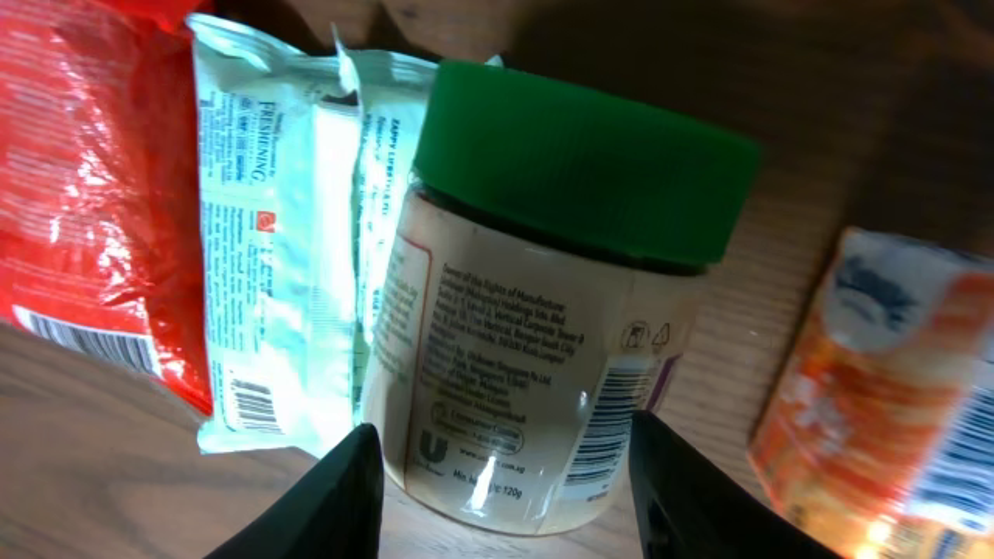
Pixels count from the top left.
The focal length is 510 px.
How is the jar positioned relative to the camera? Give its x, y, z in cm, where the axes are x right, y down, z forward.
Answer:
1.3, -1.2, 7.9
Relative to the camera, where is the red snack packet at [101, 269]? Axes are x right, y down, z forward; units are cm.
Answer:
-10.5, -0.2, 13.4
